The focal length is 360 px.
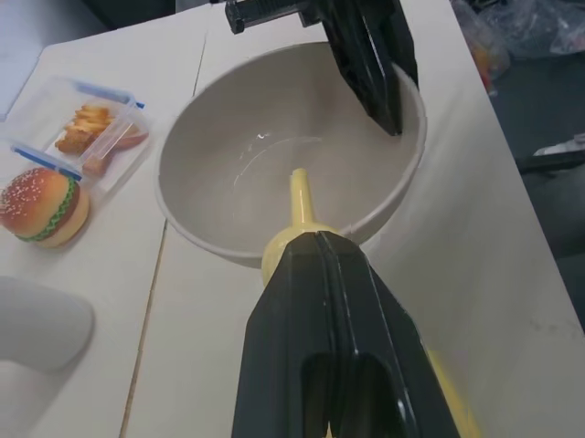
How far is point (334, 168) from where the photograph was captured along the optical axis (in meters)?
0.20

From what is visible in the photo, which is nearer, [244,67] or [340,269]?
[340,269]

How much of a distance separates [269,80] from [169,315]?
0.24m

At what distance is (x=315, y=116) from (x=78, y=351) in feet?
1.01

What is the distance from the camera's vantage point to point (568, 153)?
827mm

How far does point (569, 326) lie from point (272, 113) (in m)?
0.25

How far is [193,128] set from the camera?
0.678 ft

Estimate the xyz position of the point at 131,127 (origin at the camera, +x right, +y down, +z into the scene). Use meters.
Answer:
(-0.202, -0.117, 0.449)

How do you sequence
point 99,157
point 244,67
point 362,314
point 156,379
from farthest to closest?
point 99,157 → point 156,379 → point 244,67 → point 362,314

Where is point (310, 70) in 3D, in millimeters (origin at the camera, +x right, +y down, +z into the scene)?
(10, -84, 203)

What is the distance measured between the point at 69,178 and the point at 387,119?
0.39 metres

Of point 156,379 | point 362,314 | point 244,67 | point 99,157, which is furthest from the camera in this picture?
point 99,157

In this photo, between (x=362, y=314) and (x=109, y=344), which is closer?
(x=362, y=314)

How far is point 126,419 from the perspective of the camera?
300 mm

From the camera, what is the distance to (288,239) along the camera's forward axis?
0.12 metres

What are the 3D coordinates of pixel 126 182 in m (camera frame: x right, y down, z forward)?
(-0.205, -0.047, 0.443)

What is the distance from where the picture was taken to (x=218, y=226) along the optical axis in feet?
0.64

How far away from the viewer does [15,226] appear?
1.235ft

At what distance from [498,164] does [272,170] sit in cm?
22.9

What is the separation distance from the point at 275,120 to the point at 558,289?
0.783 ft

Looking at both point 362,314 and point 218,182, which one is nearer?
point 362,314

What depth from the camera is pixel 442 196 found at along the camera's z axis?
32.5 centimetres

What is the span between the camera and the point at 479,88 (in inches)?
14.86
